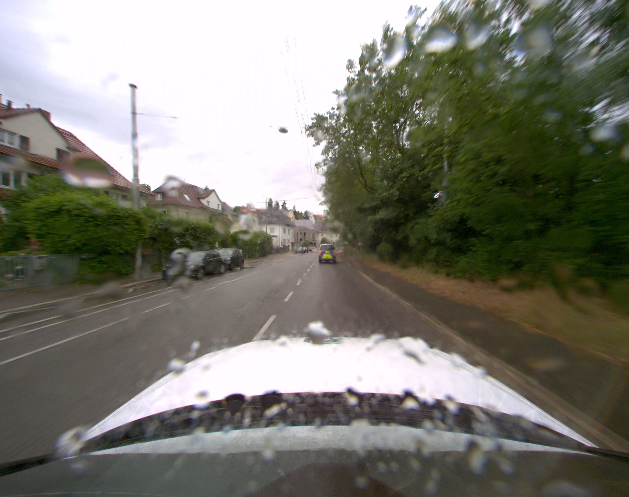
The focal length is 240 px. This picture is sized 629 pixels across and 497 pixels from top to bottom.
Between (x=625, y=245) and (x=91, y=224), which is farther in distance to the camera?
(x=91, y=224)

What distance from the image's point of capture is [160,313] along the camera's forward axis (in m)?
5.96

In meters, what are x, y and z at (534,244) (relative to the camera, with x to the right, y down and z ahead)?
(5.84, -0.09, 6.20)

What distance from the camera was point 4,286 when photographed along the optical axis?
909cm

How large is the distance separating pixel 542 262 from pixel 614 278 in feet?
3.80

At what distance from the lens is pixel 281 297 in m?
7.57

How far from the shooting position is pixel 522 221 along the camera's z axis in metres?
6.74

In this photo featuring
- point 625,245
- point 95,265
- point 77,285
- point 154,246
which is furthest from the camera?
point 154,246

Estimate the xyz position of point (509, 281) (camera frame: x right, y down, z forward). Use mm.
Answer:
(5914, 980, 7125)

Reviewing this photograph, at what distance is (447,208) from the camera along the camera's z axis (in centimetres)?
848

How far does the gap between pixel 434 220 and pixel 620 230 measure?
206 inches

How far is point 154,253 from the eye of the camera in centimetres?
1491

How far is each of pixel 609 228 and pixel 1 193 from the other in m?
26.9

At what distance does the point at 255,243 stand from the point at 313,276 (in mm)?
20665

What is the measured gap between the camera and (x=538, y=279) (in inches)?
240

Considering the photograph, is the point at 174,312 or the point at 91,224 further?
the point at 91,224

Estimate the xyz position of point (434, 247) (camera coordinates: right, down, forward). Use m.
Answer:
(5.63, -0.03, 11.10)

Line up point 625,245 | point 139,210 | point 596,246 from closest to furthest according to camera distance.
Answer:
point 625,245
point 596,246
point 139,210

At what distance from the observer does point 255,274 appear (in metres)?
14.2

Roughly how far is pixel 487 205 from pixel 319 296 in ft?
18.1

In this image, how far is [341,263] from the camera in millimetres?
23513

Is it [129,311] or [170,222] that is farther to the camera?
[170,222]

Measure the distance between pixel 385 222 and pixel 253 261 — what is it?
56.8 ft
